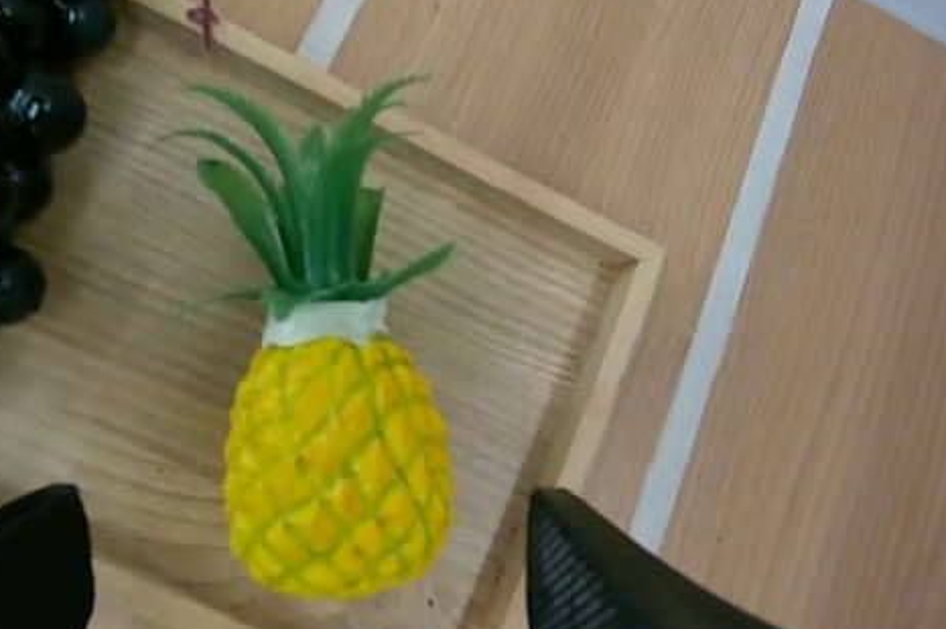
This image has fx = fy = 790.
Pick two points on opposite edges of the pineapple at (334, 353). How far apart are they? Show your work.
Real size ≈ 12.0 cm
Opposite edges: (308, 132), (363, 595)
Size in pixels = √((363 − 308)² + (595 − 132)²) = 466 px
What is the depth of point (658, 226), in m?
0.279
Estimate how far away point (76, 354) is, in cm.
22.6
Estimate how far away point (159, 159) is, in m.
0.241
